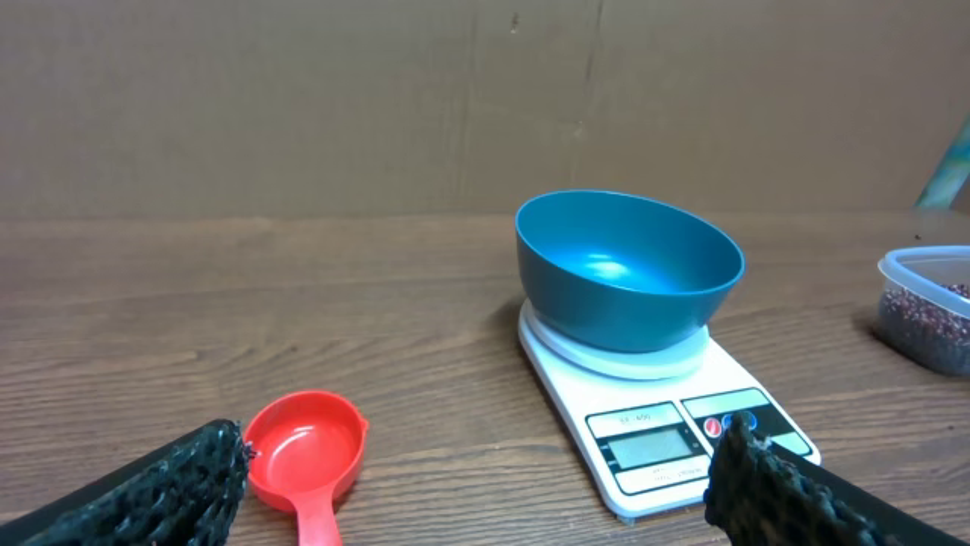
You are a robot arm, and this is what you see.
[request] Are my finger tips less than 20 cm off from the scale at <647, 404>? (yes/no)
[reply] No.
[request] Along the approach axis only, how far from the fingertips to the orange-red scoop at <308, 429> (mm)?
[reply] About 151 mm.
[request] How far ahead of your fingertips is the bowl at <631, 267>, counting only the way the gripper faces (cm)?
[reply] About 33 cm.
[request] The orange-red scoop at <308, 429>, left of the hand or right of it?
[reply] Left.
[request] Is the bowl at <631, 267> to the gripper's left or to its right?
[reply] Right.
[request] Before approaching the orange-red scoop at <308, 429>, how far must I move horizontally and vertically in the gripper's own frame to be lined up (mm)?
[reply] 105 mm left, 140 mm down.
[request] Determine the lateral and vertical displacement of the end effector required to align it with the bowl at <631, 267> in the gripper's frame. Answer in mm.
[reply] 129 mm right, 115 mm down.
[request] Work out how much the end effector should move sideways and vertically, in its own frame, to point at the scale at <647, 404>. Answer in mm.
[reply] 107 mm right, 148 mm down.
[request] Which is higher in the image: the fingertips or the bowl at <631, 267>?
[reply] The bowl at <631, 267>.
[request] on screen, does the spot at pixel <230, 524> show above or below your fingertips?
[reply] Below.
